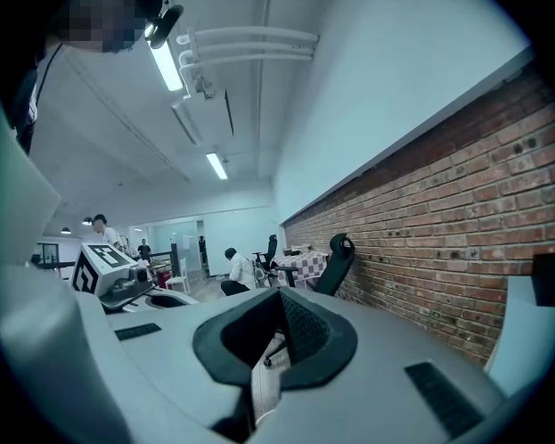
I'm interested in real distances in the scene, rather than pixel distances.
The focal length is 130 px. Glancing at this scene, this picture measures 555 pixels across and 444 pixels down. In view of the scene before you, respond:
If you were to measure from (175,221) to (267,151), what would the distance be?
378.2 centimetres

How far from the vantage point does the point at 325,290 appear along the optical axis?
0.91 m

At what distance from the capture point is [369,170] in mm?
809

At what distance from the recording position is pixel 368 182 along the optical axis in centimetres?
84.4

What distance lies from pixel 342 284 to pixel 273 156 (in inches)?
125.92

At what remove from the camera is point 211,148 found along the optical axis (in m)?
2.74

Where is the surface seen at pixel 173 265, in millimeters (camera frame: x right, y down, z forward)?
(-3261, 1351, 3507)

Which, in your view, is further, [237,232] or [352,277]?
[237,232]

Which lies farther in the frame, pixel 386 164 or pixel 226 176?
pixel 226 176

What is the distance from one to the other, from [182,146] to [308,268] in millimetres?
3561

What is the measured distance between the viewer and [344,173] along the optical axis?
91.8 cm

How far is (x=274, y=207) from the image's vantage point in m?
4.36

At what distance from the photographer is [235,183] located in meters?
4.25

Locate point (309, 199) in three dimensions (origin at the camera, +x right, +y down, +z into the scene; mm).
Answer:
(404, -287, 1649)

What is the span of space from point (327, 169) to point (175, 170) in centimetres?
415.0

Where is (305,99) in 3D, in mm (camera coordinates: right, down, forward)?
(311, -1417, 1210)

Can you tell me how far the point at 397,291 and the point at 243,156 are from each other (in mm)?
3756

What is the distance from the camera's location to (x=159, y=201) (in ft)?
12.43

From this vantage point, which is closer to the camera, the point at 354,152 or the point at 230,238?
the point at 354,152

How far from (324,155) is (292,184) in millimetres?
1132

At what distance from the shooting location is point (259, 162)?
11.459 ft

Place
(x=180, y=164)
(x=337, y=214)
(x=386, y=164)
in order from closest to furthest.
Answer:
(x=386, y=164) < (x=337, y=214) < (x=180, y=164)

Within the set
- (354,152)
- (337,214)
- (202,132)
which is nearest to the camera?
(354,152)
